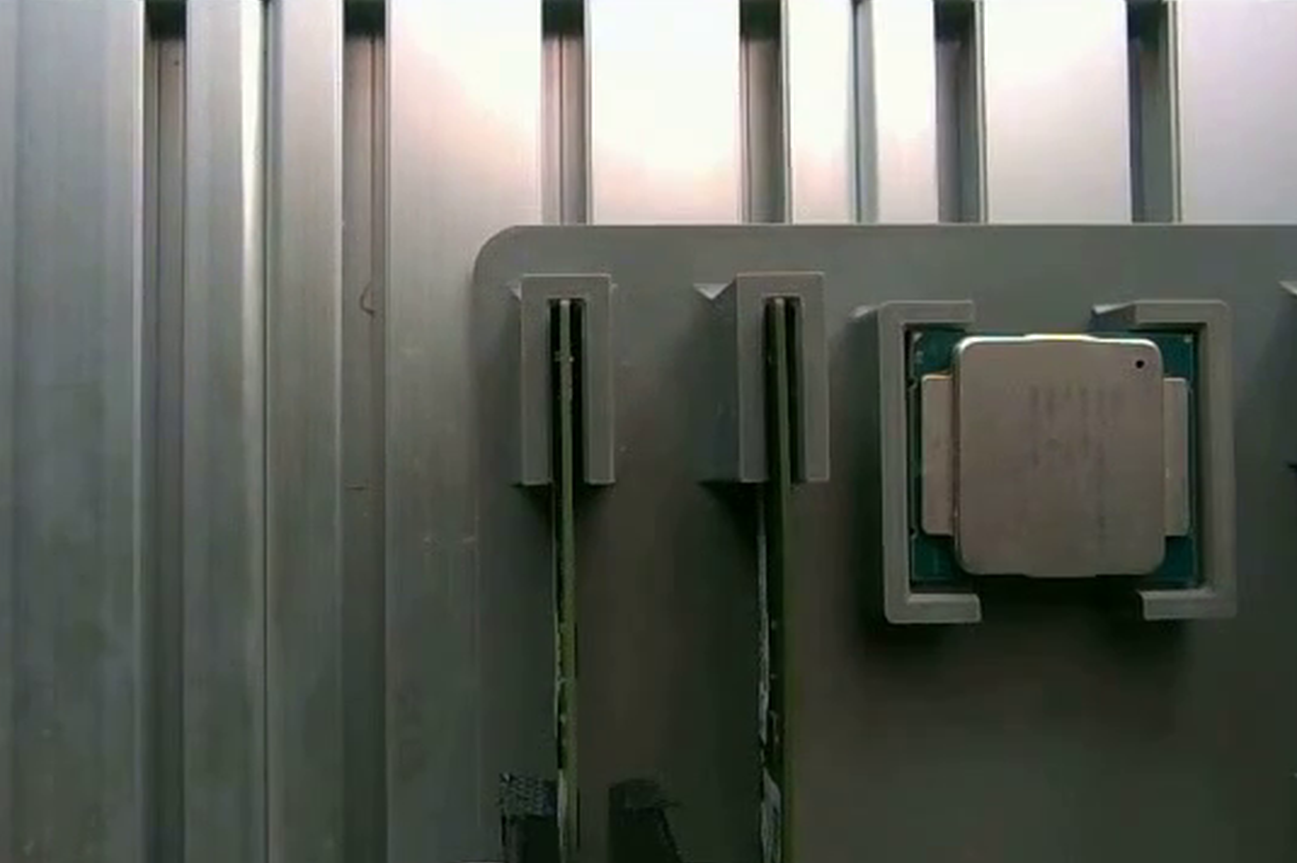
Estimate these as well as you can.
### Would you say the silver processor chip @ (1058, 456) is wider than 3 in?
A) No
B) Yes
A

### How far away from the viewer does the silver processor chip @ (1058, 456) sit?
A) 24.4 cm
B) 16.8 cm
B

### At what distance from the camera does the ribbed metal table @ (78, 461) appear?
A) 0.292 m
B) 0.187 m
B

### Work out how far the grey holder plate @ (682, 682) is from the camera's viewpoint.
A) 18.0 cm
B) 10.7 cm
A

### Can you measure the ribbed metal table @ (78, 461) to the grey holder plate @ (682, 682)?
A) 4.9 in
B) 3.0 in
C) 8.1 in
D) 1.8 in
A

